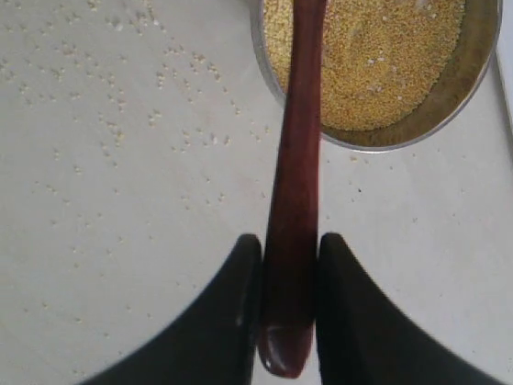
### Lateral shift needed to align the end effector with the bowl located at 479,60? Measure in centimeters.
It comes to 10.7 cm right.

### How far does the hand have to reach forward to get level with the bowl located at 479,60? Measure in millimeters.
It's 153 mm.

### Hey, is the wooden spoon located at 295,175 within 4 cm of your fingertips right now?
yes

